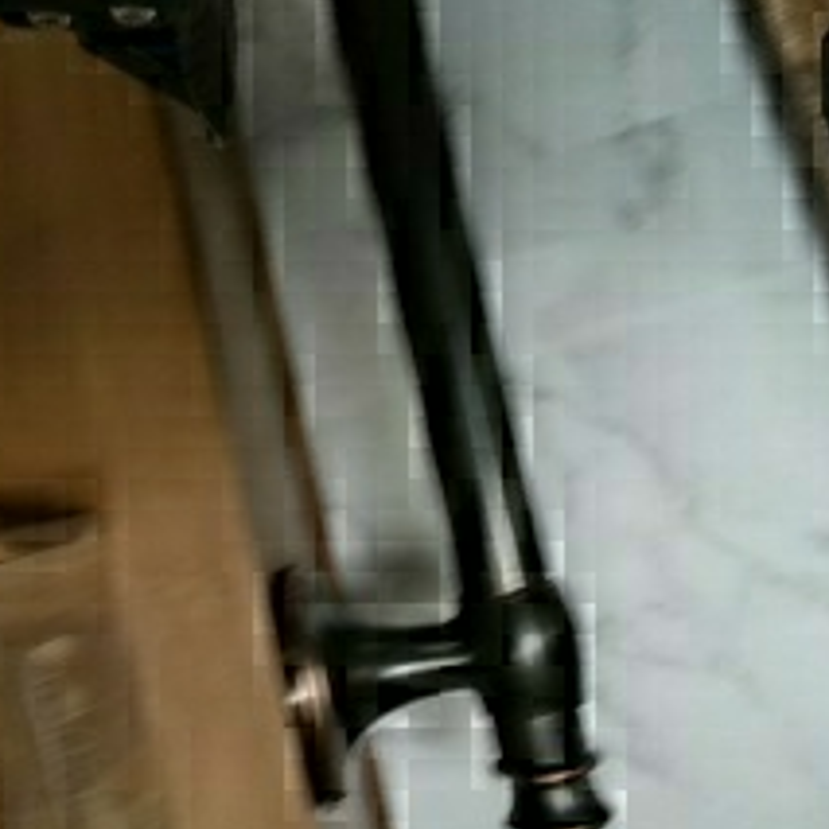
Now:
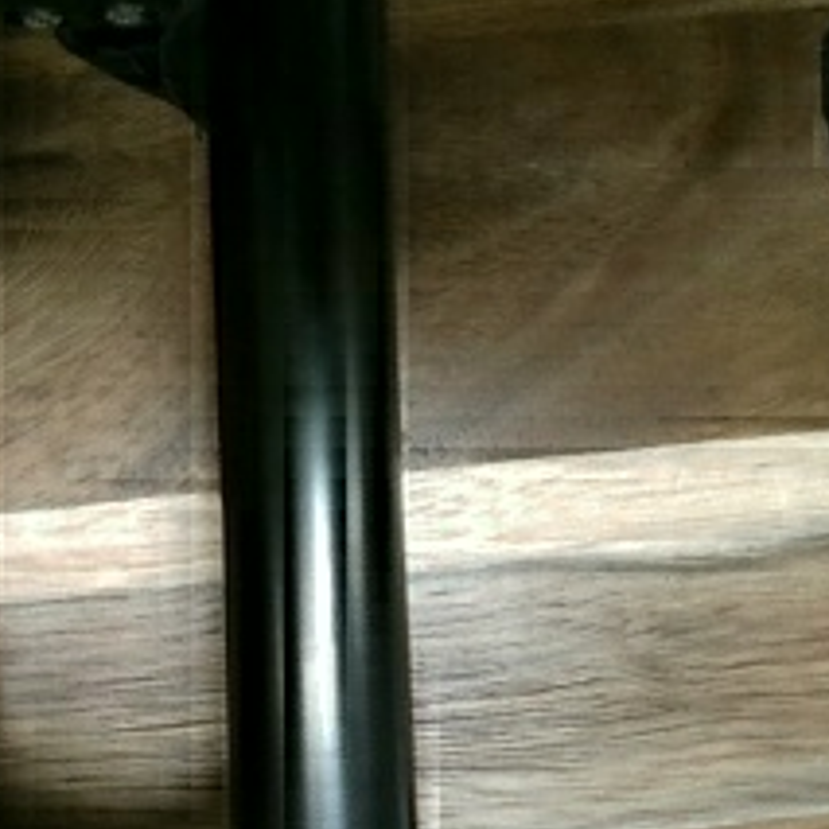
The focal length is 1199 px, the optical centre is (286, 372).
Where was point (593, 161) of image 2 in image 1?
out of view
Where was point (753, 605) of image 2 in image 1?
out of view
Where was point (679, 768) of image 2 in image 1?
out of view
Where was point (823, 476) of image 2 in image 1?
out of view
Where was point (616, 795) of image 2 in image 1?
out of view
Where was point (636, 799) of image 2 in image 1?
out of view
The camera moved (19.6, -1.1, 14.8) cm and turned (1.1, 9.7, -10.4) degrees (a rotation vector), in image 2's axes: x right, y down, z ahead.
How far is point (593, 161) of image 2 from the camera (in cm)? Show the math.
In image 1: out of view, so can't triangulate
Depth by eye ≈ 20.2 cm
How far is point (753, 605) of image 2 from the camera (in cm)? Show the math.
In image 1: out of view, so can't triangulate
Depth by eye ≈ 20.0 cm
